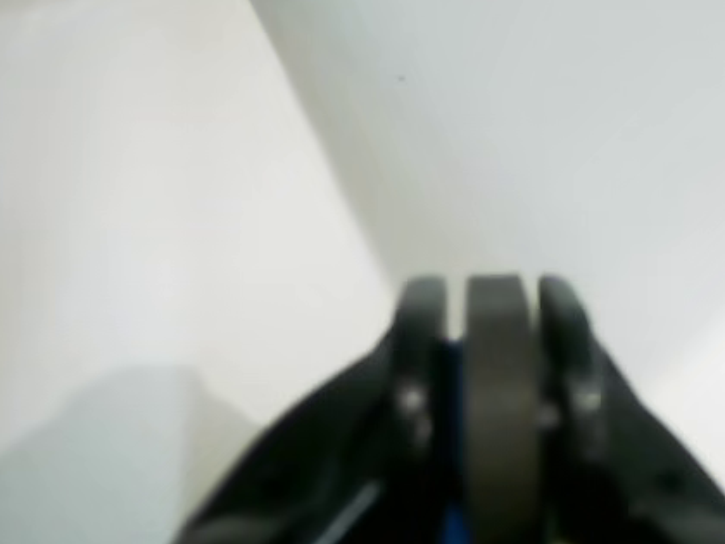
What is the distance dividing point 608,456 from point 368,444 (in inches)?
0.91

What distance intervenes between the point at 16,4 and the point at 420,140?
0.124 m

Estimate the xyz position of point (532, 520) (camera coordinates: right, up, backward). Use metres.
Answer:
(0.018, -0.026, -0.094)

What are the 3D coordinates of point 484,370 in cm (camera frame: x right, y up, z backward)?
(1.3, -1.1, -10.0)

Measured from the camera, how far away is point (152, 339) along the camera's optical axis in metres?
0.265

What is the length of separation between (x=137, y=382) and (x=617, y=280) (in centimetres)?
13.8

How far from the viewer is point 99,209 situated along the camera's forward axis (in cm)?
27.7

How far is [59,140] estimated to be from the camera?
0.284 m

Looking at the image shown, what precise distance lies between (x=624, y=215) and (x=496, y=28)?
0.071m

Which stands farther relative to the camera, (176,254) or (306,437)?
(176,254)

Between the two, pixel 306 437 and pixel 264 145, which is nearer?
pixel 306 437

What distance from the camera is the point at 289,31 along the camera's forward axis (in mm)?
297

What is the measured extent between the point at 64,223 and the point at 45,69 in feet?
0.157

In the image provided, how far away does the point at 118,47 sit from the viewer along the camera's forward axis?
29.4 cm

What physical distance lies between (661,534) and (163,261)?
21.5 cm

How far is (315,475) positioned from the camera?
8.6 cm

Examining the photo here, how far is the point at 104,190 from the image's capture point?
27.9cm

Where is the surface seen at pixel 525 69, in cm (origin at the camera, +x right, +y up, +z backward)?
(5.1, 6.1, -29.4)

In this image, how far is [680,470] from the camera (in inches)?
3.29

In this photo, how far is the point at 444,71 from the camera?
11.55 inches
